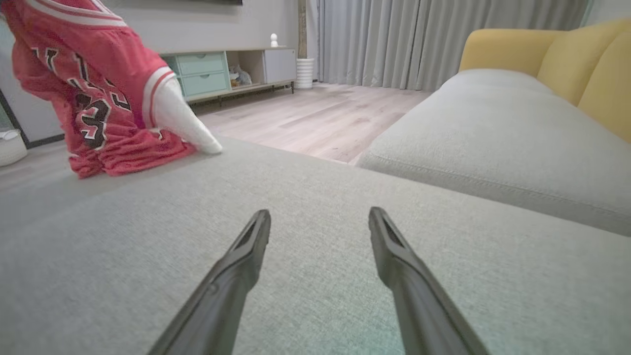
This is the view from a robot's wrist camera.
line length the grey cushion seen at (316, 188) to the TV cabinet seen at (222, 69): 2291 millimetres
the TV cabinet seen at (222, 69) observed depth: 2106 millimetres
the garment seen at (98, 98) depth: 289 millimetres
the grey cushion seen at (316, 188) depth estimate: 277 millimetres
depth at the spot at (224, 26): 2393 millimetres
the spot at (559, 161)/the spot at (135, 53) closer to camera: The spot at (135, 53)
